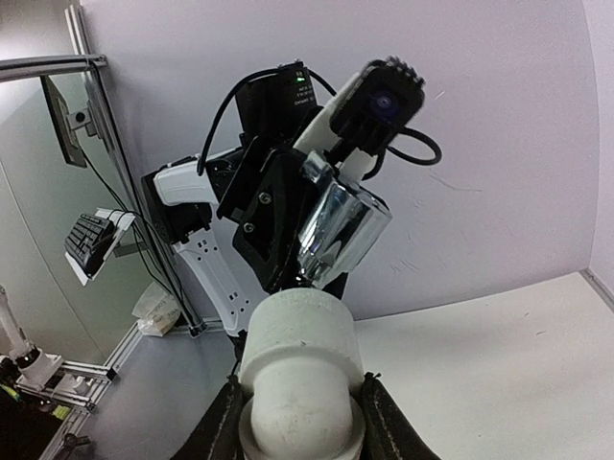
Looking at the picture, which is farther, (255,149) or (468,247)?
(468,247)

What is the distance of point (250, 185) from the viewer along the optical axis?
0.204m

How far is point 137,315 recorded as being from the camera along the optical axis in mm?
863

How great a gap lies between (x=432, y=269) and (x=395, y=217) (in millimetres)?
154

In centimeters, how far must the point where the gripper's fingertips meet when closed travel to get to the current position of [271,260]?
7.7

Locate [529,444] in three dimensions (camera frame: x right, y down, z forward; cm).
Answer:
(34.3, 32.0, 34.0)

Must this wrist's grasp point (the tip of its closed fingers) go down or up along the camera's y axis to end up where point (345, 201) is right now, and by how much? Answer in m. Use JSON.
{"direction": "up", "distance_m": 0.062}

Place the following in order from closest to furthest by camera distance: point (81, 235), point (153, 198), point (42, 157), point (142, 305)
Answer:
1. point (153, 198)
2. point (81, 235)
3. point (142, 305)
4. point (42, 157)

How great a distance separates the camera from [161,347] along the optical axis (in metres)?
0.828

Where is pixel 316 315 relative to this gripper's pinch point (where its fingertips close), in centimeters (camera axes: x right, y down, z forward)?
(0.3, -2.6, 0.3)

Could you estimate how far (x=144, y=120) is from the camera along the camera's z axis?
25.27 inches

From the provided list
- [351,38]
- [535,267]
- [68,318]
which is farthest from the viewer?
[68,318]

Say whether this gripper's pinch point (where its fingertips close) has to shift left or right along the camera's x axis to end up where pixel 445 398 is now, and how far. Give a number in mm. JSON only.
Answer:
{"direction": "right", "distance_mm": 248}

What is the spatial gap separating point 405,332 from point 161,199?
0.545 metres

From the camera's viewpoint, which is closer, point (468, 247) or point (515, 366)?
point (515, 366)

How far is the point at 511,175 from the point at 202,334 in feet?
2.753

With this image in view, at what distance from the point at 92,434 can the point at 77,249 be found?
475mm

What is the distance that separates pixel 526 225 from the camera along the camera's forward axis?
60.9 cm

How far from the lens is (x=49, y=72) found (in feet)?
1.485

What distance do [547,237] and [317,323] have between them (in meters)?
0.760

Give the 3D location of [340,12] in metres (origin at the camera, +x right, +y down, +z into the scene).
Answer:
(0.071, -0.390, 0.501)

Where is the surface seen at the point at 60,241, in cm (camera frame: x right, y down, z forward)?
(-120.0, 5.7, 136.3)

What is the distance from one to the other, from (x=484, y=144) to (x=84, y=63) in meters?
0.836

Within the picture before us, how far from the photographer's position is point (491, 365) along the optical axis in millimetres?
503

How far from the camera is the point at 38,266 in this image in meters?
1.465

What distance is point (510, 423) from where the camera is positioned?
0.387m

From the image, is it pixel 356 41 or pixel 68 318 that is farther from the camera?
pixel 68 318
